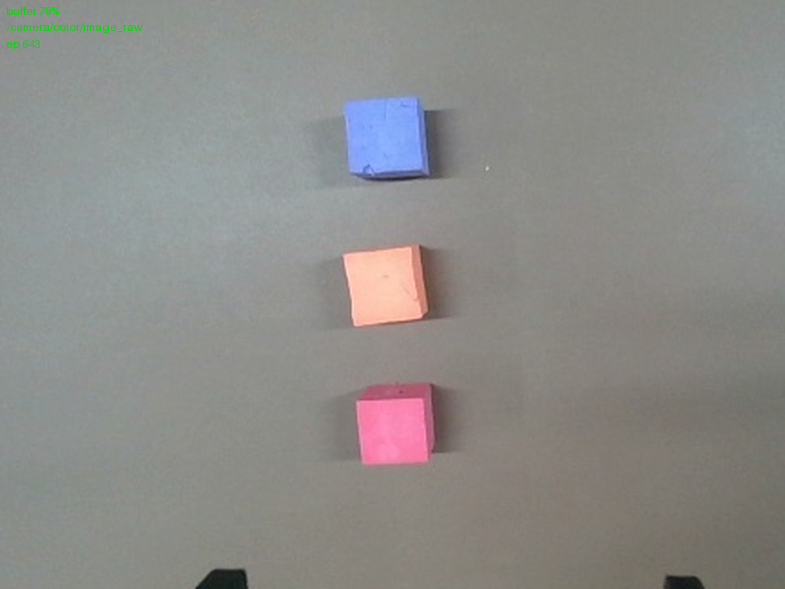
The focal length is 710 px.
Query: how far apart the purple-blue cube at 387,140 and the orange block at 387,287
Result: Approx. 12.1 cm
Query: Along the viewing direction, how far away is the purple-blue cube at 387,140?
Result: Approx. 58.0 cm
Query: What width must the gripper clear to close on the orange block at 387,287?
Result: Approx. 6.4 cm
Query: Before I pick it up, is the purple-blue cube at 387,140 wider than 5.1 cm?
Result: Yes
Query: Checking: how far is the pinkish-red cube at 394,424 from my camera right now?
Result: Approx. 61.9 cm
